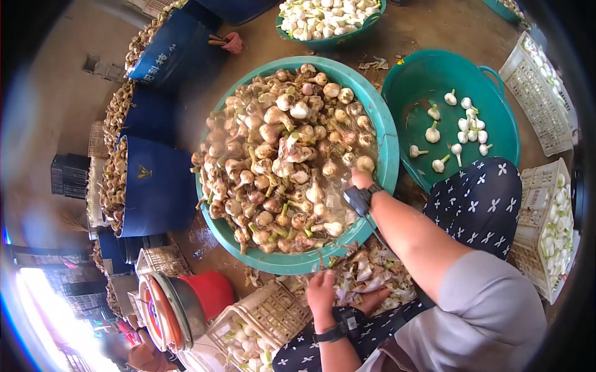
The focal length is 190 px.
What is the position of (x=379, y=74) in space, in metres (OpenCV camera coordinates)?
(0.370, -0.499, 0.667)

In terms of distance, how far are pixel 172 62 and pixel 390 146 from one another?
1195 millimetres

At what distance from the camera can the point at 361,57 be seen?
2.288 ft

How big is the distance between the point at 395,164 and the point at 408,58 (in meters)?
0.403

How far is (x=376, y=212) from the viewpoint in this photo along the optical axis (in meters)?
0.362

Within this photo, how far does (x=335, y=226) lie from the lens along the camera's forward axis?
1.796ft

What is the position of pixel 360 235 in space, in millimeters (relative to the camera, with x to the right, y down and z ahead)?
(169, 122, 466)

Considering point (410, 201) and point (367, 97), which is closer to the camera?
point (367, 97)

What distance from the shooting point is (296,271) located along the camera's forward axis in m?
0.534

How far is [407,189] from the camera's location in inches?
23.23

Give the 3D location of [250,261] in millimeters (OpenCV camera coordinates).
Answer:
(-146, 242, 584)

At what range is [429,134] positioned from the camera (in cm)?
54.4

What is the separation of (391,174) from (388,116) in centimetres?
16.4

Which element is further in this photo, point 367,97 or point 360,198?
point 367,97

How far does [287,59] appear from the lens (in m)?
0.582

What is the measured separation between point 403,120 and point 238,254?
0.768 meters

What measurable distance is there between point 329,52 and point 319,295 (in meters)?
1.006

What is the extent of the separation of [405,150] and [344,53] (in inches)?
21.94

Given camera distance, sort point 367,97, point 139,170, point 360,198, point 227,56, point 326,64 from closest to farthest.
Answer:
1. point 360,198
2. point 367,97
3. point 326,64
4. point 139,170
5. point 227,56

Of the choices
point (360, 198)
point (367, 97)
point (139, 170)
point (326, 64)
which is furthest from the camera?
point (139, 170)

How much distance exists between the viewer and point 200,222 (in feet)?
3.312

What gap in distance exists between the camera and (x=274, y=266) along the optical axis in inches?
21.65

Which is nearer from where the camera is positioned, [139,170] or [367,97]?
[367,97]
